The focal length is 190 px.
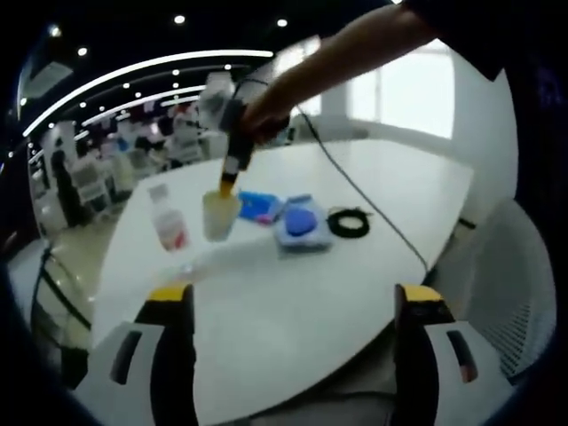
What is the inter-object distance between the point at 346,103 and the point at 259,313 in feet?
10.690

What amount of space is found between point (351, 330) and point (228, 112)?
366 millimetres

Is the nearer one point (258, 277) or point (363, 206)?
point (258, 277)

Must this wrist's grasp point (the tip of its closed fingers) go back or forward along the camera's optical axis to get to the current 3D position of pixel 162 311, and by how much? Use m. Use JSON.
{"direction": "back", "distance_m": 0.054}

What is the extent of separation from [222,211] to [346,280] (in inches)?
9.42

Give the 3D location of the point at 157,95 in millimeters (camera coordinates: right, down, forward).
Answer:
(-4047, -3388, 3839)

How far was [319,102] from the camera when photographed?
3.184 metres

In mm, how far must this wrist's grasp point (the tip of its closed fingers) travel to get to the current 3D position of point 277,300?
173

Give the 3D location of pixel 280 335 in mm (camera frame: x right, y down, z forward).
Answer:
(-16, 173, 215)

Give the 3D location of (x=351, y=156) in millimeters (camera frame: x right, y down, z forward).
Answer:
(358, -312, 1082)

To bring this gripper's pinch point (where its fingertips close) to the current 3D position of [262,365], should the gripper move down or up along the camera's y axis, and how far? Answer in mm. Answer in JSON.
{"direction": "down", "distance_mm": 146}

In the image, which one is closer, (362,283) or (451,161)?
(362,283)

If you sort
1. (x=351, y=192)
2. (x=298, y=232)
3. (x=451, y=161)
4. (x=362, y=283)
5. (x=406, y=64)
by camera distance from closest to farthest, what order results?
(x=362, y=283) → (x=298, y=232) → (x=351, y=192) → (x=451, y=161) → (x=406, y=64)

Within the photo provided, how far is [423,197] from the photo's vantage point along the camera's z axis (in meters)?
0.577

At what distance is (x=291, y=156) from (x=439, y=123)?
202.9cm

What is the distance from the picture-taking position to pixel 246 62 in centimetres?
422.0

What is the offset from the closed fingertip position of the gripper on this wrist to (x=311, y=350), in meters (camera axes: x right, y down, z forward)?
(0.028, 0.133, 0.069)

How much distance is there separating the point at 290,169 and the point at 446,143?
2.128 m

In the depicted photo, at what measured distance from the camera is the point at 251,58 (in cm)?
418.7

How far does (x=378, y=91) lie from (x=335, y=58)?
2.766 meters

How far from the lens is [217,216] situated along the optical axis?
0.969 feet

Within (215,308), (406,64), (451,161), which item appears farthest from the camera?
(406,64)

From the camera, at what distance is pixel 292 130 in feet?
8.759

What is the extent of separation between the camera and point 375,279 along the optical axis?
29.4 centimetres

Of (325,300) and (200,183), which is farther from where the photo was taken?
(200,183)

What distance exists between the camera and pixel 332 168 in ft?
2.852

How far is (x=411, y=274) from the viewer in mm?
289
